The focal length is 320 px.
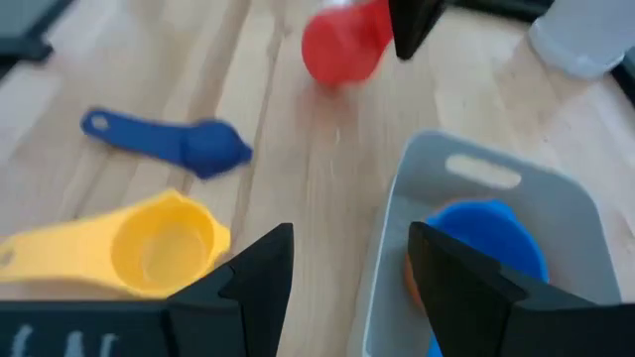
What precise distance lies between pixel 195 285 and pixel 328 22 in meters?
0.27

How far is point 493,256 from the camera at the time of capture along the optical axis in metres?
0.23

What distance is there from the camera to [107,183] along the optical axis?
0.25 meters

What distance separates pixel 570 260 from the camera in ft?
0.69

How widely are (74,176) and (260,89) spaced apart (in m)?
0.18

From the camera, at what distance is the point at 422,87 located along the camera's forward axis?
375mm

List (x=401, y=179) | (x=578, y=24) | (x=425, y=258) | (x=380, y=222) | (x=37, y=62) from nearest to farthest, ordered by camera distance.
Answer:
(x=425, y=258) < (x=380, y=222) < (x=401, y=179) < (x=37, y=62) < (x=578, y=24)

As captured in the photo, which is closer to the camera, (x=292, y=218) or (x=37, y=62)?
(x=292, y=218)

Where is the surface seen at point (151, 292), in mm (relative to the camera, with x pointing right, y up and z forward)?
(-98, -65, 186)

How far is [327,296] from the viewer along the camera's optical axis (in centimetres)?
23.0

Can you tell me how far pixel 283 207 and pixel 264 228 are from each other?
0.02 m

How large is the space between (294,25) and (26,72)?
0.907ft

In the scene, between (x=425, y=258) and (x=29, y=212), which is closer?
(x=425, y=258)

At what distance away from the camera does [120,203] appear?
240mm

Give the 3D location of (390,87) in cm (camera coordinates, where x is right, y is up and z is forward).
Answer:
(8.1, 10.5, 36.5)

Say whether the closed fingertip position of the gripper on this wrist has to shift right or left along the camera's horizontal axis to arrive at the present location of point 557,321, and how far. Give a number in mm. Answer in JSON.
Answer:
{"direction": "right", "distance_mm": 25}

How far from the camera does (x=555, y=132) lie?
37.3 centimetres

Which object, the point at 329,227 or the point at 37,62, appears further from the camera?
the point at 37,62

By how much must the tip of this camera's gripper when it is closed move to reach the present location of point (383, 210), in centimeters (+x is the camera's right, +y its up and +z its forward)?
(3.3, -0.2, 11.1)

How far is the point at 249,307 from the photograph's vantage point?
0.201 feet

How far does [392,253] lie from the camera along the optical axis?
0.839ft

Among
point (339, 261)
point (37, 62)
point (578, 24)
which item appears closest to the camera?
point (339, 261)

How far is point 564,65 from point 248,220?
1.557 ft

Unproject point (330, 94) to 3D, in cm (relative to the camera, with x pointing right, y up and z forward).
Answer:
(1.2, 9.1, 34.2)

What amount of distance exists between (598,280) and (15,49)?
49.3cm

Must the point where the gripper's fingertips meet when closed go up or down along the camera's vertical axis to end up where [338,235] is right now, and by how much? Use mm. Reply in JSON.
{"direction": "down", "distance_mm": 25}

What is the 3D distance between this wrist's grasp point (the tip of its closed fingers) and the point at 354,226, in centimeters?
15.6
